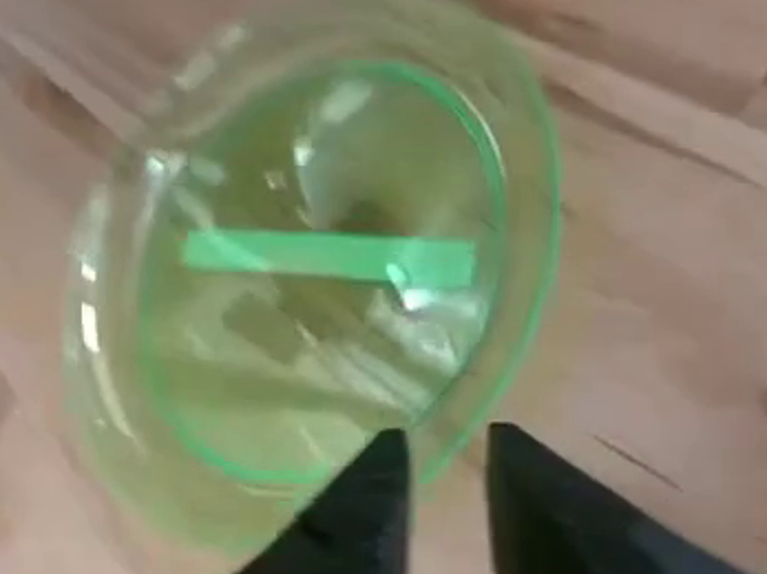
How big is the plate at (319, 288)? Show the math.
Actual span ~ 16.6 cm
Opposite edges: (156, 522), (472, 11)
Span in pixels = sqrt((472 - 156)**2 + (522 - 11)**2) = 601 px
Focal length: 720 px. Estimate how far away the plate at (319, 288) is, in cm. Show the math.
Depth = focal length * actual span / span in pixels = 720 * 16.6 / 601 = 19.9 cm
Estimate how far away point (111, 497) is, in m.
0.214
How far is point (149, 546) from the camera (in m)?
0.202
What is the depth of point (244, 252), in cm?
21.1
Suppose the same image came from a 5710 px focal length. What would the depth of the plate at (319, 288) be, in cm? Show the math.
Depth = focal length * actual span / span in pixels = 5710 * 16.6 / 601 = 157.7 cm
